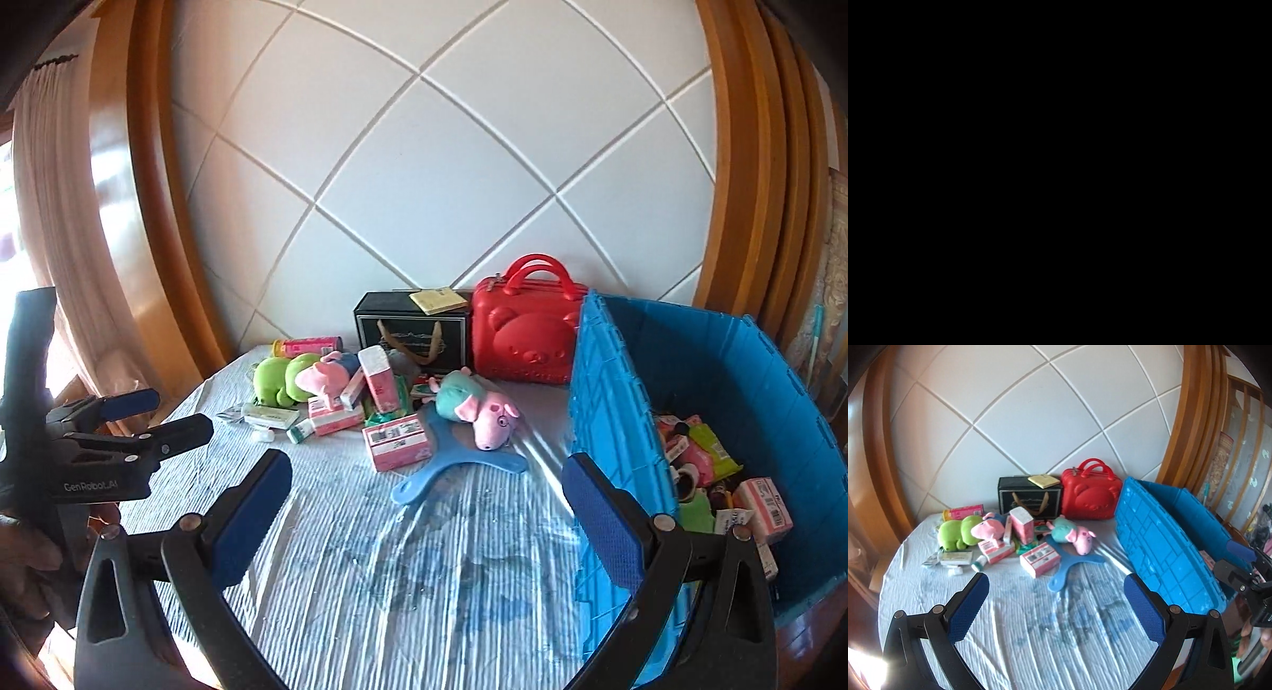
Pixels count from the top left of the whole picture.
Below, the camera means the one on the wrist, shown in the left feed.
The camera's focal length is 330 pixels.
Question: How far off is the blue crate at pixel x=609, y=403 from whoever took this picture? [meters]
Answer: The blue crate at pixel x=609, y=403 sits 0.347 m from the camera.

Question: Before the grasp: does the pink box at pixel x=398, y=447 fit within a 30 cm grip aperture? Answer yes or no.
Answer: Yes

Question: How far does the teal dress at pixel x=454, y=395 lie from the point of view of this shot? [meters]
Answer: The teal dress at pixel x=454, y=395 appears at a camera distance of 0.667 m.

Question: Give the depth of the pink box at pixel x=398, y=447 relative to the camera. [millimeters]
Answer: The pink box at pixel x=398, y=447 appears at a camera distance of 601 mm.

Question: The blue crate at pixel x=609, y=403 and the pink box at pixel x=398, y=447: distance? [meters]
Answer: A string stretched from the blue crate at pixel x=609, y=403 to the pink box at pixel x=398, y=447 would measure 0.389 m.

